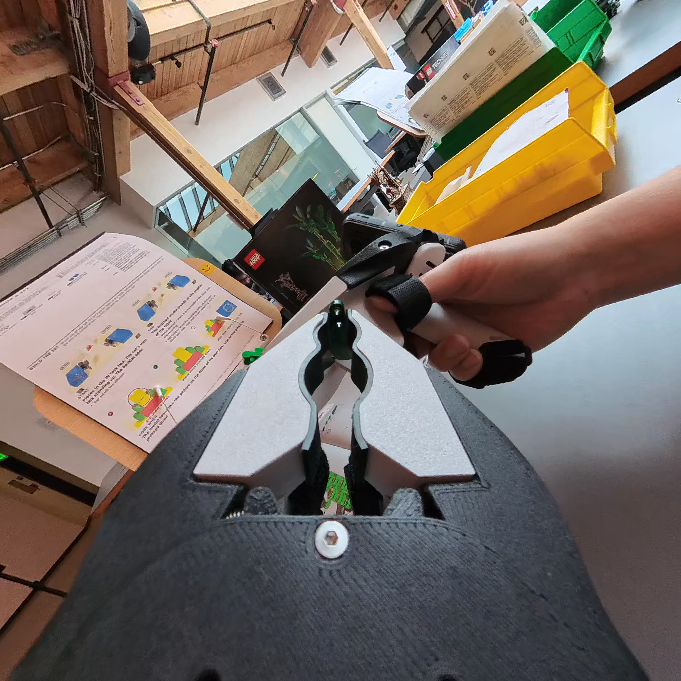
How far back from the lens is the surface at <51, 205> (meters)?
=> The depth is 3.588 m.
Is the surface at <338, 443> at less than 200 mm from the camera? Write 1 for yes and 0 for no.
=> 0
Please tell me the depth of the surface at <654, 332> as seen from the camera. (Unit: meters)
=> I'd estimate 0.207 m.
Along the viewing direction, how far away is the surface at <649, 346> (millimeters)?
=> Depth: 203 mm.
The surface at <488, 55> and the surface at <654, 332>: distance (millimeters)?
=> About 621 mm.
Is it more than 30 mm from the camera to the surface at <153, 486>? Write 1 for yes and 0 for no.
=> 1
